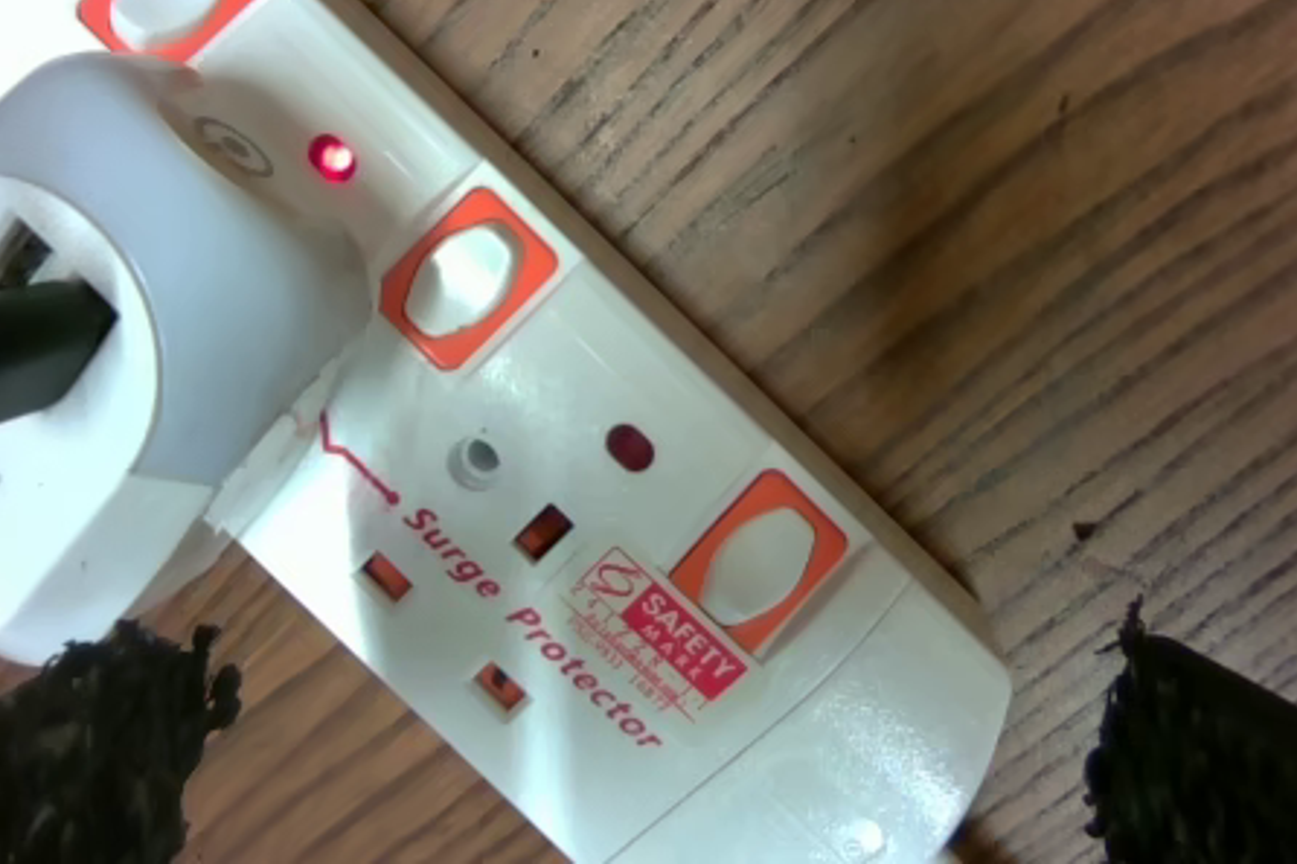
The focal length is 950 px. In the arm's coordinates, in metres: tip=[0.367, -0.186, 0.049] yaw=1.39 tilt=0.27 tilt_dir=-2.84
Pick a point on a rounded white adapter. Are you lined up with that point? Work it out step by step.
Rounded white adapter: pixel (33, 525)
Spot straight below the gripper: (690, 556)
Gap right in the picture ≈ -0.067 m
Gap up in the picture ≈ 0.014 m
Picture right, in the arm's axes = (cos(yaw), sin(yaw)) = (cos(1.39), sin(1.39)) = (0.180, 0.984)
Picture up, in the arm's axes = (-sin(yaw), cos(yaw)) = (-0.984, 0.180)
Move = gap right × picture right + gap up × picture up = -0.067 × (0.180, 0.984) + 0.014 × (-0.984, 0.180) = (-0.026, -0.063) m
Target = tip + move = (0.367, -0.186) + (-0.026, -0.063) = (0.341, -0.249) m
Length of the move = √((-0.026)² + (-0.063)²) = 0.068 m
Lined up (within 0.02 m)? 0.068 ≥ 0.02, so no
